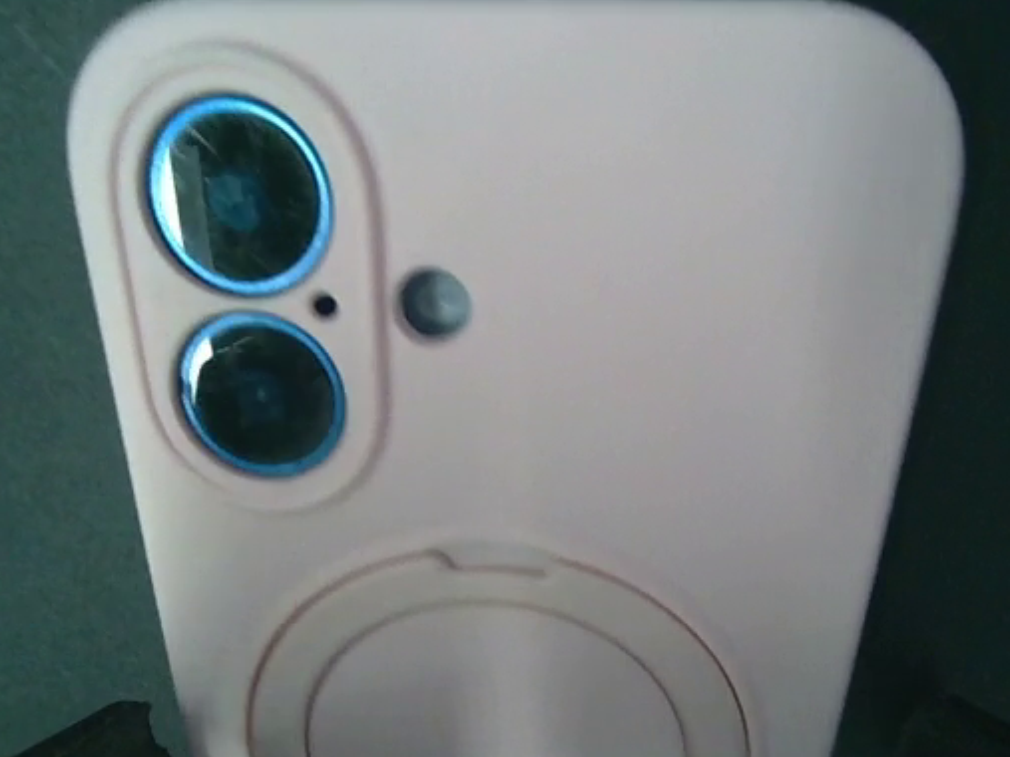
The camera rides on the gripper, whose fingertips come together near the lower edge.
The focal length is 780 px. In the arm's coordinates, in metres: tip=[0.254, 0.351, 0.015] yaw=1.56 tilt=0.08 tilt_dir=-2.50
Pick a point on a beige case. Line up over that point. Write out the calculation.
Beige case: at (512, 664)
Where the gripper would land: (534, 737)
Error right in the picture ≈ -0.002 m
Error up in the picture ≈ 0.016 m
Picture right, in the arm's axes = (cos(yaw), sin(yaw)) = (cos(1.56), sin(1.56)) = (0.011, 1.000)
Picture up, in the arm's axes = (-sin(yaw), cos(yaw)) = (-1.000, 0.011)
Move = error right × picture right + error up × picture up = -0.002 × (0.011, 1.000) + 0.016 × (-1.000, 0.011) = (-0.016, -0.002) m
Goal = tip + move = (0.254, 0.351) + (-0.016, -0.002) = (0.238, 0.349) m
Length of the move = √((-0.016)² + (-0.002)²) = 0.016 m
Lined up to begin with (within 0.02 m)? 0.016 < 0.02, so yes
